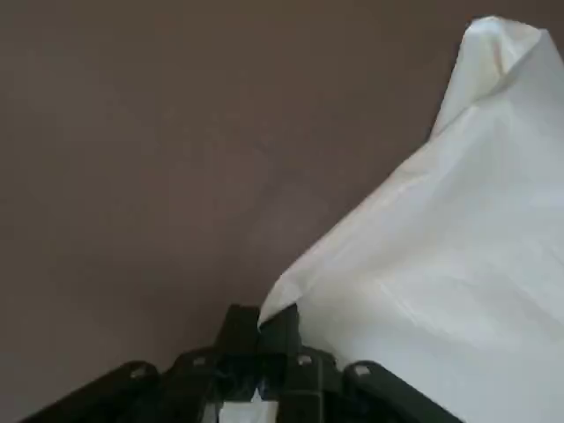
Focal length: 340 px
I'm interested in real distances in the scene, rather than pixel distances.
distance the spot at pixel <365, 107> to the spot at pixel <23, 129> - 20.0 cm.
the spot at pixel <214, 100> depth estimate - 19.9 cm.
distance camera to the spot at pixel <40, 245> - 18.9 cm.
the spot at pixel <466, 228> depth estimate - 17.8 cm.
the spot at pixel <23, 129> depth - 19.7 cm.
depth at the spot at pixel <365, 107> - 19.7 cm.
depth at the spot at pixel <199, 231> - 19.1 cm.
the spot at pixel <199, 231> / the spot at pixel <466, 228> distance - 14.4 cm.
